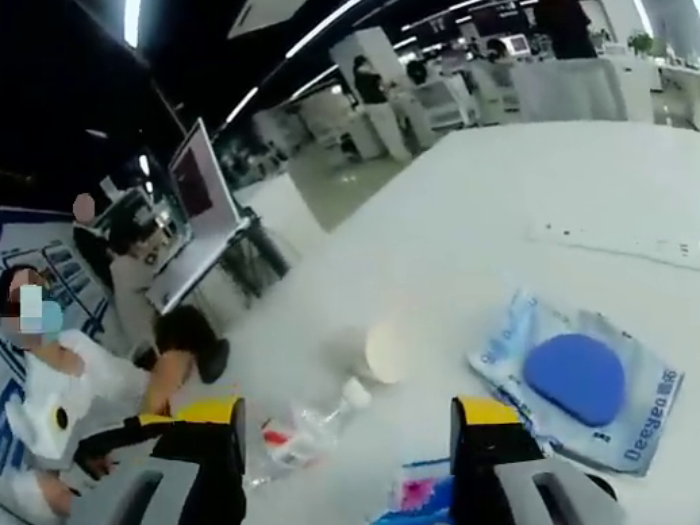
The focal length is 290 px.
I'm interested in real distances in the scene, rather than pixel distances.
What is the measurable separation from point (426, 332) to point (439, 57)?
11.840 ft

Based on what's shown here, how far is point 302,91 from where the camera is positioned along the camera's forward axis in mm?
4092

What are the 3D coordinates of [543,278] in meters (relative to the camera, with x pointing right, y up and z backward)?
(0.237, -0.018, -0.291)

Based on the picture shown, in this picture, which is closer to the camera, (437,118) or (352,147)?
(437,118)

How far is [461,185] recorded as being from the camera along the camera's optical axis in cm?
58.0

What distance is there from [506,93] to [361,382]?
2.833 m

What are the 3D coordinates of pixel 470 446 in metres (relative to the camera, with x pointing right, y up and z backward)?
(0.037, -0.055, -0.067)

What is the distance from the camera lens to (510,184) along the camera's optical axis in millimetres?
489

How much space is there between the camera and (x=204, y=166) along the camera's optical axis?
0.533 m

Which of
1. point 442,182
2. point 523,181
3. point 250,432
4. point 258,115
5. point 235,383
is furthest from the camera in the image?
point 258,115

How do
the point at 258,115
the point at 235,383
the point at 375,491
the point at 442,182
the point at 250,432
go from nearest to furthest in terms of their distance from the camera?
1. the point at 375,491
2. the point at 250,432
3. the point at 235,383
4. the point at 442,182
5. the point at 258,115

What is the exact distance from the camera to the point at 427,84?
230.1cm

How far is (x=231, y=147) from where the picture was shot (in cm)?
442.1

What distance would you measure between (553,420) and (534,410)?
21 mm

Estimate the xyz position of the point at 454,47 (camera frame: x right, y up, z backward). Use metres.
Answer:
(1.228, 2.506, -2.461)

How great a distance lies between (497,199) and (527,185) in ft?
0.240

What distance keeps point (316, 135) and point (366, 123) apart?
1.116 m

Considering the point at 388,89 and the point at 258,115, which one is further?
the point at 258,115

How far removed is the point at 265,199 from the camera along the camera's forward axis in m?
1.915

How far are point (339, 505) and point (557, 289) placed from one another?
12.88 inches

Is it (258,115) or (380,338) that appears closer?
(380,338)

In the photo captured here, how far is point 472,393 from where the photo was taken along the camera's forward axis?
23.6 cm

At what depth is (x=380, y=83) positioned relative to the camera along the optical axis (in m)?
3.032
